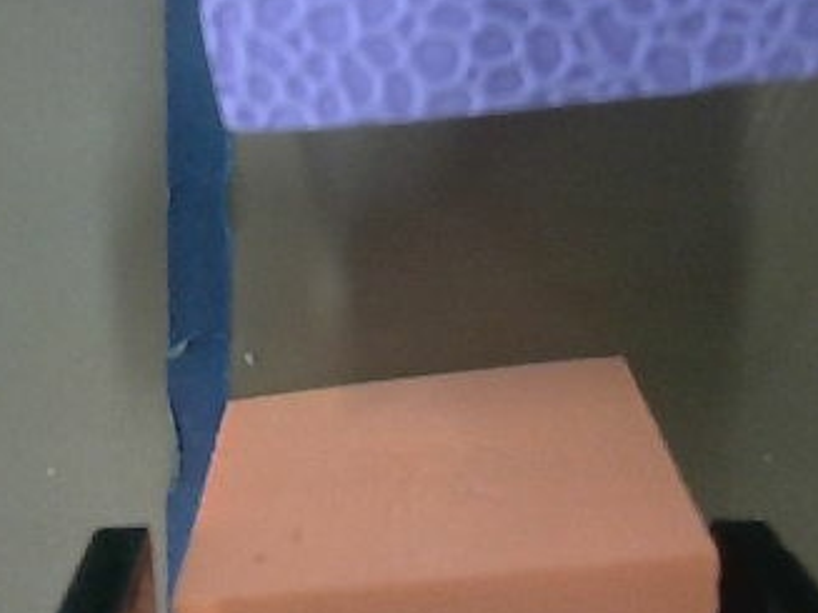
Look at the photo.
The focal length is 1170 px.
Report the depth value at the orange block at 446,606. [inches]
about 4.9 inches
